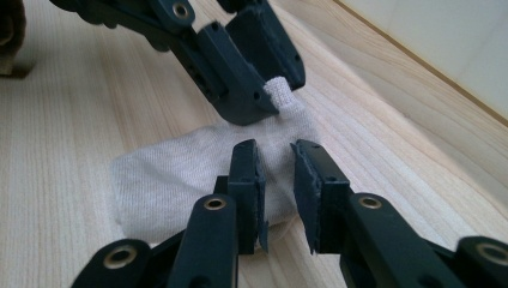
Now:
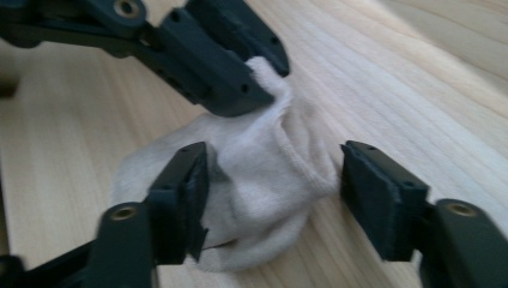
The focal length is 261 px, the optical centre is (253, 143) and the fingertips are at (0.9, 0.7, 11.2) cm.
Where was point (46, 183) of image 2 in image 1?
[20, 168]
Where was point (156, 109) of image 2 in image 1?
[149, 117]
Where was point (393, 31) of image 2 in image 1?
[357, 88]
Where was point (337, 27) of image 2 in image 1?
[314, 77]
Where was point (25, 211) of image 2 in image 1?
out of view
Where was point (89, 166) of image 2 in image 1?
[72, 158]
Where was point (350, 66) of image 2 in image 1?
[322, 107]
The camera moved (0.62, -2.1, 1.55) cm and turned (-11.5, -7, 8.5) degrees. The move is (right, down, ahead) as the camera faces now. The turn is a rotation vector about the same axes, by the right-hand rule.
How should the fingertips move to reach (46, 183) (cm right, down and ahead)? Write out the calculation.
Match in image 1: (20, 168)
Lens distortion: small
Corrected for the turn = (20, 168) rotated by (11.5, 7, -8.5) degrees = (76, 144)
Shift in y = 144 − 183 = -39 px
Pixels from centre = 144 − 143 = 1 px
Depth = (focal length × move down − pixels from centre × move ahead) ÷ shift = (261 × (-2.1) − 1 × 1.55) ÷ (-39) = (-548.1 − 1.55) ÷ (-39) = -549.65 ÷ (-39) = 14.1 cm
Right of the camera = (x − centre x) × depth ÷ focal length = (46 − 253) × 14.1 ÷ 261 = -11.2 cm
Down from the camera = (y − centre y) × depth ÷ focal length = (183 − 143) × 14.1 ÷ 261 = 2.2 cm
Offset = (right, down, depth) − fingertips = (-11.2, 2.2, 14.1) − (0.9, 0.7, 11.2) = (-12.1, 1.5, 2.9) cm
Would the fingertips close on that exact spot? no
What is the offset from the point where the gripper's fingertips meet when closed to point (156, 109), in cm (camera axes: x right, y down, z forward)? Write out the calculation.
Match in image 1: (149, 117)
Lens distortion: small
Corrected for the turn = (149, 117) rotated by (11.5, 7, -8.5) degrees = (175, 78)
Shift in y = 78 − 109 = -31 px
Pixels from centre = 78 − 143 = -65 px
Depth = (focal length × move down − pixels from centre × move ahead) ÷ shift = (261 × (-2.1) − (-65) × 1.55) ÷ (-31) = (-548.1 − (-100.75)) ÷ (-31) = -447.35 ÷ (-31) = 14.4 cm
Right of the camera = (x − centre x) × depth ÷ focal length = (156 − 253) × 14.4 ÷ 261 = -5.4 cm
Down from the camera = (y − centre y) × depth ÷ focal length = (109 − 143) × 14.4 ÷ 261 = -1.9 cm
Offset = (right, down, depth) − fingertips = (-5.4, -1.9, 14.4) − (0.9, 0.7, 11.2) = (-6.3, -2.6, 3.2) cm
Would the fingertips close on that exact spot? no
